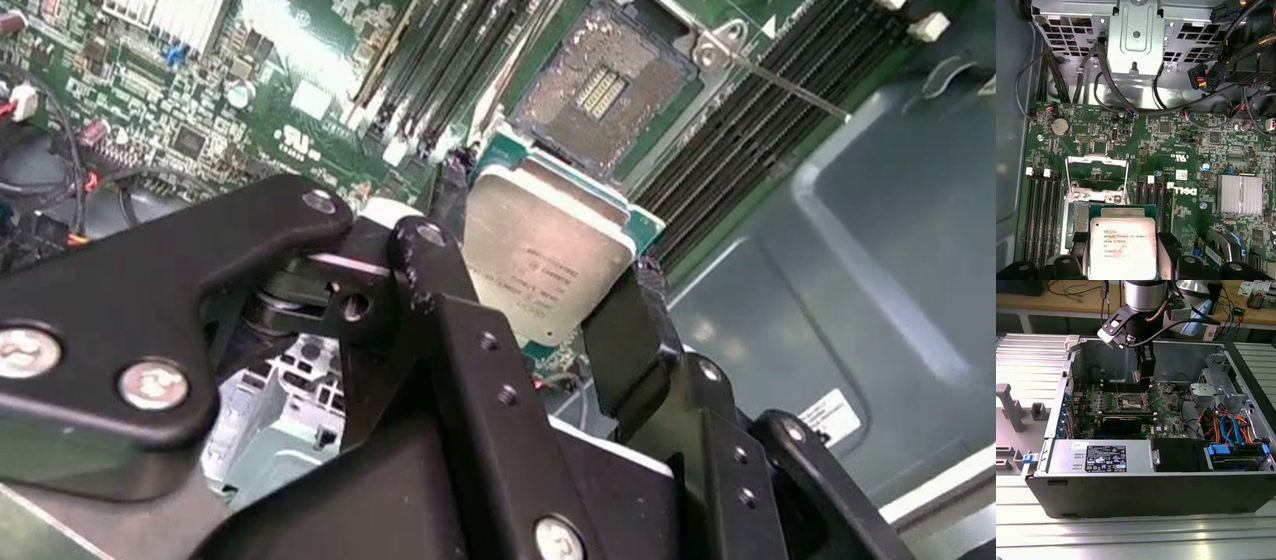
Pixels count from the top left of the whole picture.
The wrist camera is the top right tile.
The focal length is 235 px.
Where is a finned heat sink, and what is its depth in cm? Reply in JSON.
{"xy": [1239, 195], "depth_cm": 25.2}
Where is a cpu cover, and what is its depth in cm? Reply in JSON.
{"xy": [1097, 164], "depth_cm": 27.5}
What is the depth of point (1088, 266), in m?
0.141
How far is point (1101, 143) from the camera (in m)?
0.278
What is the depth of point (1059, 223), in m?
0.270
